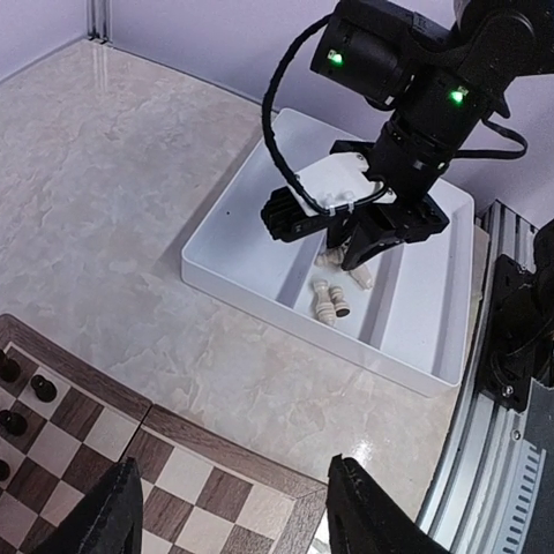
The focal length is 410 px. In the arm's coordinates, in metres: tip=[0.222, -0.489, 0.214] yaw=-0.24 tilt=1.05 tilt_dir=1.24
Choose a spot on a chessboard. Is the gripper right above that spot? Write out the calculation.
Chessboard: pixel (218, 499)
Going straight down, the gripper lands at: (191, 504)
Gap right in the image ≈ 0.017 m
Gap up in the image ≈ 0.004 m
Image right, in the arm's axes = (cos(yaw), sin(yaw)) = (cos(-0.24), sin(-0.24)) = (0.971, -0.238)
Image up, in the arm's axes = (-sin(yaw), cos(yaw)) = (0.238, 0.971)
Move = gap right × image right + gap up × image up = 0.017 × (0.971, -0.238) + 0.004 × (0.238, 0.971) = (0.017, 0.000) m
New position = tip + move = (0.222, -0.489) + (0.017, 0.000) = (0.239, -0.489) m
Length of the move = √(0.017² + 0.000²) = 0.017 m
Lined up (within 0.02 m)? 0.017 < 0.02, so yes
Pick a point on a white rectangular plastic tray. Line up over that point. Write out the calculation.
White rectangular plastic tray: pixel (403, 331)
Going straight down, the gripper lands at: (191, 504)
Gap right in the image ≈ 0.197 m
Gap up in the image ≈ 0.146 m
Image right, in the arm's axes = (cos(yaw), sin(yaw)) = (cos(-0.24), sin(-0.24)) = (0.971, -0.238)
Image up, in the arm's axes = (-sin(yaw), cos(yaw)) = (0.238, 0.971)
Move = gap right × image right + gap up × image up = 0.197 × (0.971, -0.238) + 0.146 × (0.238, 0.971) = (0.226, 0.095) m
New position = tip + move = (0.222, -0.489) + (0.226, 0.095) = (0.448, -0.394) m
Length of the move = √(0.226² + 0.095²) = 0.245 m
Lined up before moving (within 0.02 m)? 0.245 ≥ 0.02, so no
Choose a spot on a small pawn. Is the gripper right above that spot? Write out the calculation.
Small pawn: pixel (336, 293)
Going straight down, the gripper lands at: (191, 504)
Gap right in the image ≈ 0.127 m
Gap up in the image ≈ 0.179 m
Image right, in the arm's axes = (cos(yaw), sin(yaw)) = (cos(-0.24), sin(-0.24)) = (0.971, -0.238)
Image up, in the arm's axes = (-sin(yaw), cos(yaw)) = (0.238, 0.971)
Move = gap right × image right + gap up × image up = 0.127 × (0.971, -0.238) + 0.179 × (0.238, 0.971) = (0.166, 0.144) m
New position = tip + move = (0.222, -0.489) + (0.166, 0.144) = (0.388, -0.345) m
Length of the move = √(0.166² + 0.144²) = 0.220 m
Lined up (within 0.02 m)? 0.220 ≥ 0.02, so no
